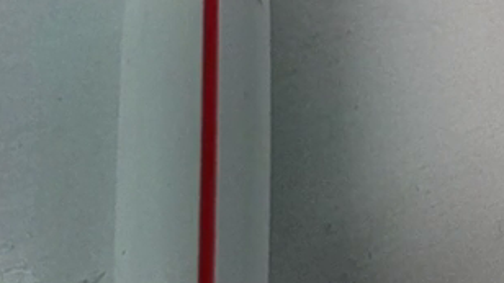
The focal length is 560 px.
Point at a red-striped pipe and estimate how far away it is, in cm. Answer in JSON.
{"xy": [195, 69], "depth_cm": 10.3}
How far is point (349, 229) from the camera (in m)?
0.11
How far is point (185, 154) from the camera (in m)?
0.10
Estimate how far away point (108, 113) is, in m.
0.10
